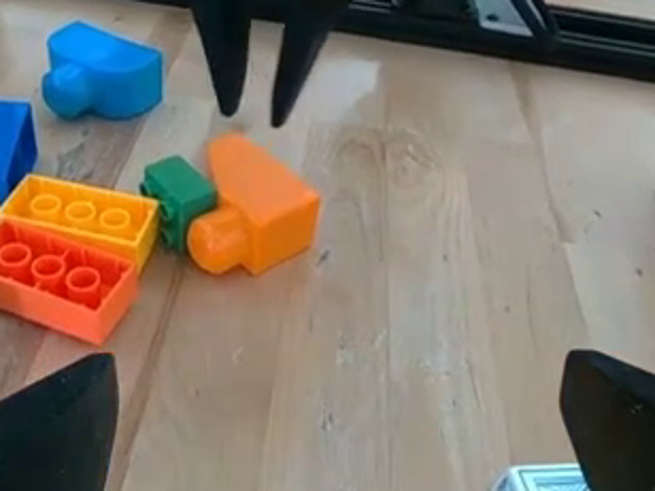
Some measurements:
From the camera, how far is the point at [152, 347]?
~27 centimeters.
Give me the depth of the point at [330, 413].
~27 centimeters.
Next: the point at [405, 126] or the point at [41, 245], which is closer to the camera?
The point at [41, 245].
